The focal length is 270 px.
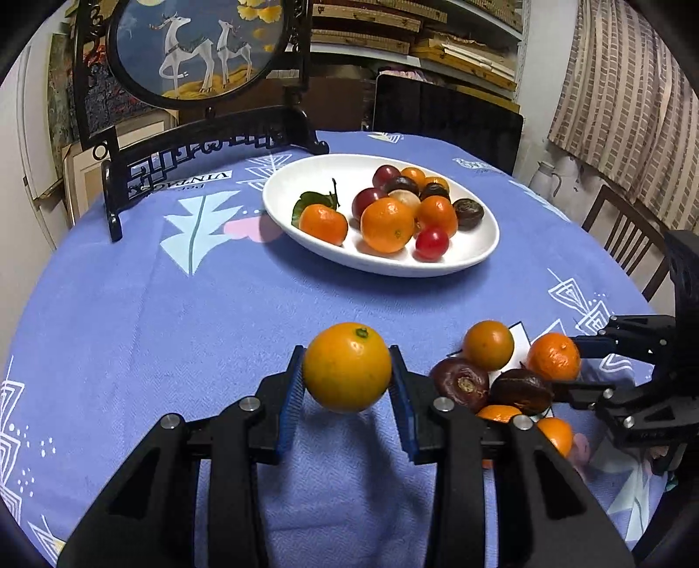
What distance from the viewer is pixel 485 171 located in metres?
0.494

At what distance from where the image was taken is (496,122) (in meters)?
1.137

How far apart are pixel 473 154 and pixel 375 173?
1.299 metres

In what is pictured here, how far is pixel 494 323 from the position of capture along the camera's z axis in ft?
0.517

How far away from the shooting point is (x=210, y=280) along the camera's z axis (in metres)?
0.205

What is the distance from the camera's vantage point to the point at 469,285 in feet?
0.764

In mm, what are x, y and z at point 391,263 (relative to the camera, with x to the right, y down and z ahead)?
(31, -16, 183)

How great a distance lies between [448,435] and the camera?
64 mm

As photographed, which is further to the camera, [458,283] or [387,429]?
[458,283]

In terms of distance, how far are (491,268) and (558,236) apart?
0.712 ft

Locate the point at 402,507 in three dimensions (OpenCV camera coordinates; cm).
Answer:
(2.9, 11.4, 10.2)

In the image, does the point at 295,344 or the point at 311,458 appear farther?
the point at 295,344

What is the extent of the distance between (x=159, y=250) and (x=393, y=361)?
253mm

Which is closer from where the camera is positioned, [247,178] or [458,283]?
[458,283]

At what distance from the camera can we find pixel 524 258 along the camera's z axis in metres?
0.279

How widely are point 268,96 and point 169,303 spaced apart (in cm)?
112.6

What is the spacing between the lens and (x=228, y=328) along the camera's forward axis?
175mm

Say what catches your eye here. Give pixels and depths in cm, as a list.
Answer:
- dark carved stand [210,149]: 35.4 cm
- white oval dish [476,258]: 20.0 cm
- round worktop [153,306]: 17.9 cm
